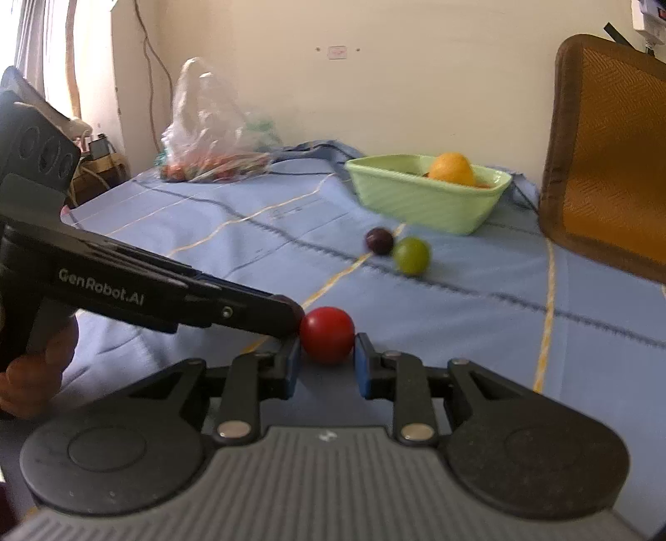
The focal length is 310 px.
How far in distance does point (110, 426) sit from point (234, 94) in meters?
0.540

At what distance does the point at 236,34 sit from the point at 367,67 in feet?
1.015

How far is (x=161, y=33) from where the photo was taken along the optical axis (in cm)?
57.5

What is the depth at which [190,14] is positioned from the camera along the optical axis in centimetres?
50.8

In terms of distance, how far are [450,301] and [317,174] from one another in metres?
0.319

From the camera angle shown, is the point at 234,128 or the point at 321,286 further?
the point at 234,128

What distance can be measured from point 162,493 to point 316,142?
1.843 feet

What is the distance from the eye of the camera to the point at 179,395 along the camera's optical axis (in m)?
0.065

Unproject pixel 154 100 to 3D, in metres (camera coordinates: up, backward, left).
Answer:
(0.455, -0.672, 0.466)

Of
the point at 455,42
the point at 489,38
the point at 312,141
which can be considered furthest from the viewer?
the point at 312,141

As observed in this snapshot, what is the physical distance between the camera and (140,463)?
1.66 inches

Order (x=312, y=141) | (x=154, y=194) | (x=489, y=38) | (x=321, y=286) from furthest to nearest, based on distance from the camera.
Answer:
(x=312, y=141) > (x=154, y=194) > (x=489, y=38) > (x=321, y=286)

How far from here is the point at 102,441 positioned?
0.043 metres

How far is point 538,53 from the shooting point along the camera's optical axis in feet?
0.860

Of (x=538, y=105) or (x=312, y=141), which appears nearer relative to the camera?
(x=538, y=105)

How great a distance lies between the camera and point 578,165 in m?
0.293

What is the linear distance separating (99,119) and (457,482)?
1.062 meters

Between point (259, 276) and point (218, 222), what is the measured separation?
130 millimetres

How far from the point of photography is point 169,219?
355 millimetres

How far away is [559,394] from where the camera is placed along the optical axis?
0.120 meters

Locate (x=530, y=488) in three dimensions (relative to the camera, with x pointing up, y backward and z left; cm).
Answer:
(-3.7, -3.3, -3.5)

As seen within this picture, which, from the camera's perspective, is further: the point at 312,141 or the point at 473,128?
the point at 312,141

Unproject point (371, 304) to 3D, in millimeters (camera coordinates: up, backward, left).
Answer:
(-25, -199, -31)
